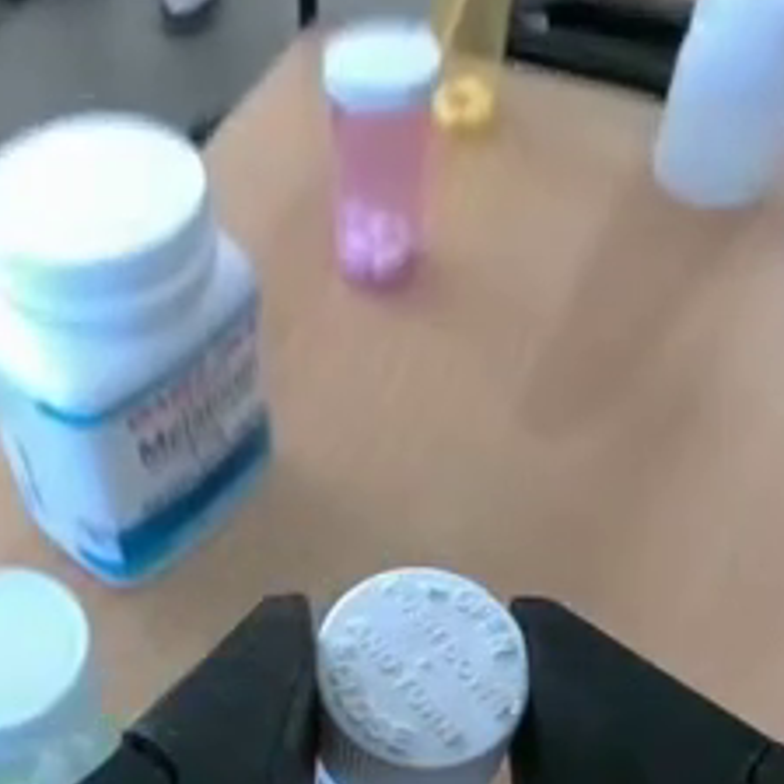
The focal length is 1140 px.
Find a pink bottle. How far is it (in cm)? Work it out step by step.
Position in the image: (383, 57)
Edge pixels: (381, 22), (381, 285)
Apparent span = 285 - 22 = 263 px
Physical span ≈ 6.4 cm
Depth = focal length * physical span / apparent span = 1140 * 6.4 / 263 = 27.7 cm
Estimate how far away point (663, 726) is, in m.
0.077
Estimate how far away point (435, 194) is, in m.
0.318
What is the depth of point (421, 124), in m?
0.264
